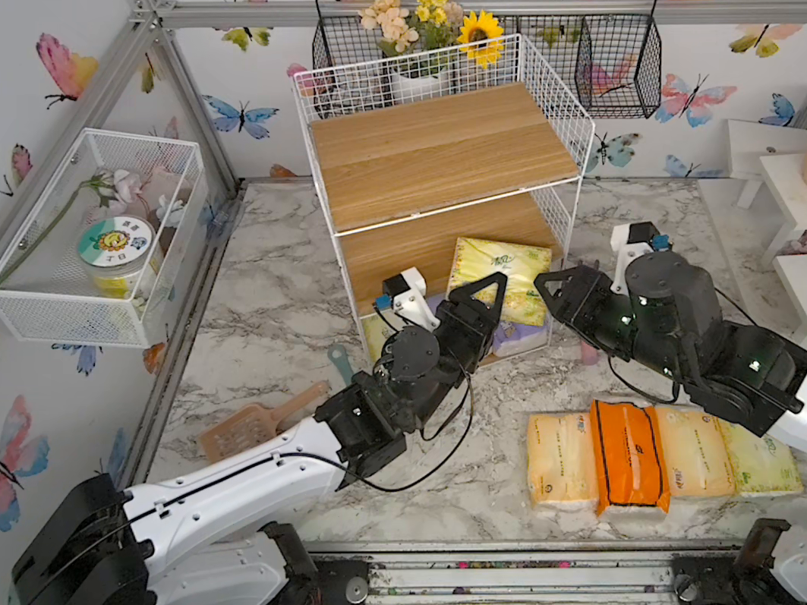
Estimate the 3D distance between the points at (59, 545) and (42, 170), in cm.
46.9
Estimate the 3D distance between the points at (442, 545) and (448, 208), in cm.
49.5
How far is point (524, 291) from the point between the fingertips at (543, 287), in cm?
2.3
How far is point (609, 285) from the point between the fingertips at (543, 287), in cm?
10.6
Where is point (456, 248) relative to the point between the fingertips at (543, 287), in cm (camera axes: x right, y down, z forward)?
-10.7, -4.6, 3.8
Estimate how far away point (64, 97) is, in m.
0.801
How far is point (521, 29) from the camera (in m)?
0.950
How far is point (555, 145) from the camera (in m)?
0.711
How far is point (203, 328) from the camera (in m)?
1.011
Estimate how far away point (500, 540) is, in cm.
80.1
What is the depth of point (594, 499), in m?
0.789
